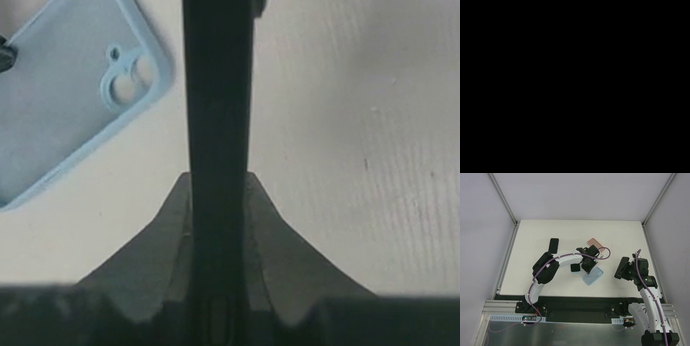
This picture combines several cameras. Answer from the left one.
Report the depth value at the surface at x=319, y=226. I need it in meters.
0.270 m

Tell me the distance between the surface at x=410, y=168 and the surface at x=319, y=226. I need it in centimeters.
5.1 cm

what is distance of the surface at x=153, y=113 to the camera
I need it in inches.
11.3 in

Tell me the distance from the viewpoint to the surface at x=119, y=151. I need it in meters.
0.304 m

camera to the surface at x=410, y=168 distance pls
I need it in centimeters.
24.4 cm

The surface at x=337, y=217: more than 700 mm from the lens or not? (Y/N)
N

